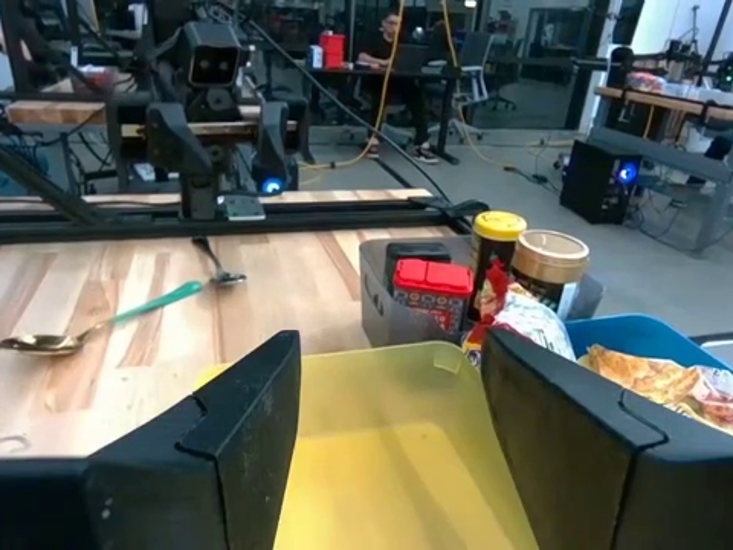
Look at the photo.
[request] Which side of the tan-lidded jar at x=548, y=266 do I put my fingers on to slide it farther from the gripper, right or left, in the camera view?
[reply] left
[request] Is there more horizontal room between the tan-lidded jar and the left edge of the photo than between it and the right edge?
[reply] yes
